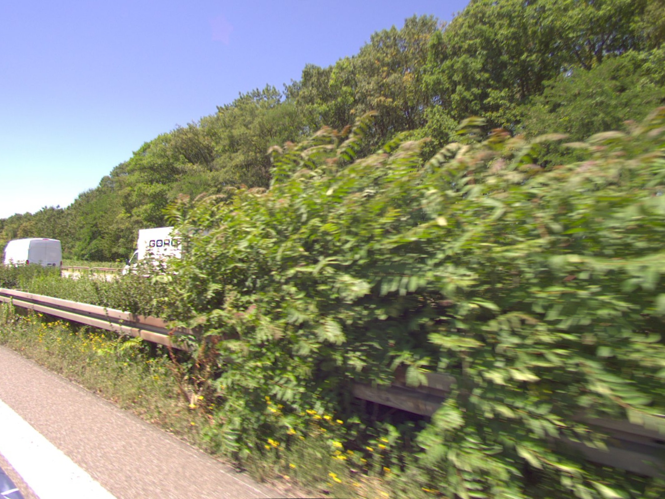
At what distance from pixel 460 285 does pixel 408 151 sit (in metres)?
0.97

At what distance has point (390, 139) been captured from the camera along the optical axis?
3.50m

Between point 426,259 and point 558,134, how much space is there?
0.97 meters

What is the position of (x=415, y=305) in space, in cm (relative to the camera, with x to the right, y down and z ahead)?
(54, 35, 276)

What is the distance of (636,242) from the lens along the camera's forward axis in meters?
2.08

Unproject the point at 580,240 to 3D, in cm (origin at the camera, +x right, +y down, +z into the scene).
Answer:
(126, -4, 220)

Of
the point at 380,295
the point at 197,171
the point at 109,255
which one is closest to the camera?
the point at 380,295

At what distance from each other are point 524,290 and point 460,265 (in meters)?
0.48

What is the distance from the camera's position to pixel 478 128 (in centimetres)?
251

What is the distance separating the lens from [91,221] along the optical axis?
64063 mm

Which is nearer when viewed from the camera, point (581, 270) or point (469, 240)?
point (581, 270)

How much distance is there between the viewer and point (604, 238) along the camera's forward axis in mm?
2112

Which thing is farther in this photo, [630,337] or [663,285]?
[663,285]

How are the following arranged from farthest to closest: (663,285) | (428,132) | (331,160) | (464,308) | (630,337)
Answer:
(331,160)
(428,132)
(464,308)
(663,285)
(630,337)

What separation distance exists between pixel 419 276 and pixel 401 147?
1026 mm

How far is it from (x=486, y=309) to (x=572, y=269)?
47cm

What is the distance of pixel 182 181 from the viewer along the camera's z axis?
51.3 meters

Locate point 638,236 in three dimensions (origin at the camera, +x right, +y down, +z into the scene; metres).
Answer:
(1.54, -0.06, 2.20)

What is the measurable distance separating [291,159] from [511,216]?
204 centimetres

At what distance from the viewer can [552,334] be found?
223 cm

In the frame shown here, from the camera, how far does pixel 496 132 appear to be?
100 inches

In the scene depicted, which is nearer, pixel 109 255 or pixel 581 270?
pixel 581 270

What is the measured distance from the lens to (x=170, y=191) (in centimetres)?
5339
